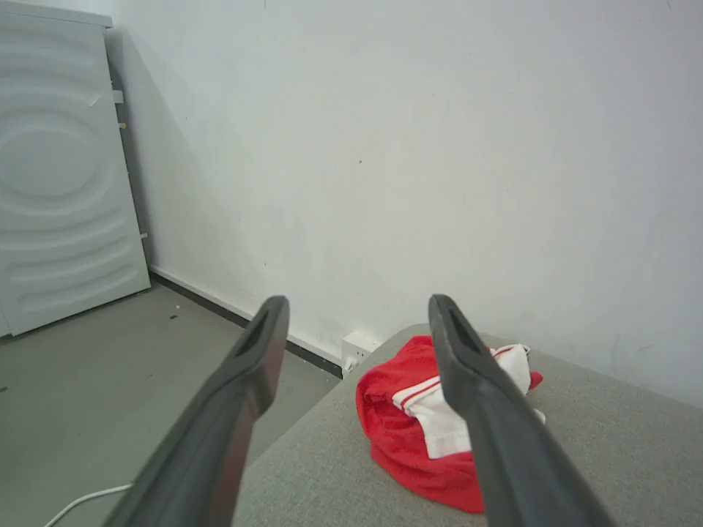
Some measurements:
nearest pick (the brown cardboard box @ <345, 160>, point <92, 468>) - no brown cardboard box visible
